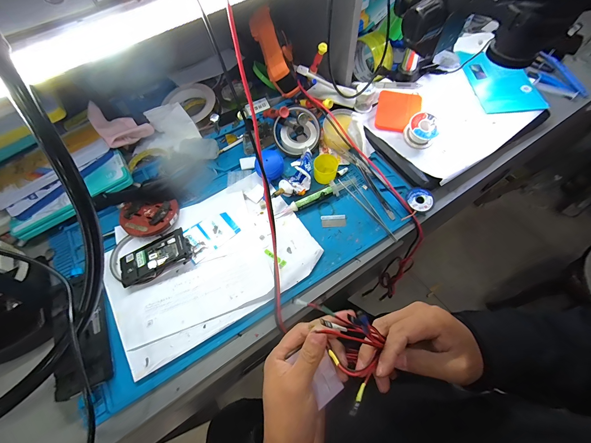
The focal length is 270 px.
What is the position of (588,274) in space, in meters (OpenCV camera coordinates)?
(0.793, 0.145, 0.732)

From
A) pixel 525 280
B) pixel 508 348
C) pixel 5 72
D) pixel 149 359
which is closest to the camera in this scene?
pixel 5 72

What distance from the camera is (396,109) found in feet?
1.674

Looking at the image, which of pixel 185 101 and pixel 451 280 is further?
pixel 451 280

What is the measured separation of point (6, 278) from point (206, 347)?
0.886ft

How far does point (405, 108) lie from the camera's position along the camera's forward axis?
50.8cm

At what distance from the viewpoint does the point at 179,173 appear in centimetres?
48.3

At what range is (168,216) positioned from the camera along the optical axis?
42.9 centimetres

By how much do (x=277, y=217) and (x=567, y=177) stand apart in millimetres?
1637

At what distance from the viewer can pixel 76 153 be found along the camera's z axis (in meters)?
0.447

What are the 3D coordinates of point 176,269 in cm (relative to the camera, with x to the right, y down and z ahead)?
(-17.9, 7.3, 40.6)

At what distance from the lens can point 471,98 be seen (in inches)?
20.43

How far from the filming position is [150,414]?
32.1 cm

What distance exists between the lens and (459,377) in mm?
244

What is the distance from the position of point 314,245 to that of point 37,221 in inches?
17.05

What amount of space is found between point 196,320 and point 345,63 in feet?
1.669

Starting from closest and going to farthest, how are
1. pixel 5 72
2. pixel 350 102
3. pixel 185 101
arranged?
pixel 5 72, pixel 350 102, pixel 185 101

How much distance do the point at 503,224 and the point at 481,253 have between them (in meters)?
0.187

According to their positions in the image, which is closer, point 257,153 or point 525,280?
point 257,153

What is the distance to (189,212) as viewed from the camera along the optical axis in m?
0.451

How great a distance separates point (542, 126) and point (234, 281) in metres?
0.616

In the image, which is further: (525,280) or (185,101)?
(525,280)

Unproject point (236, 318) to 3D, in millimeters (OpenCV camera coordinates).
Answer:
(-81, 133, 370)
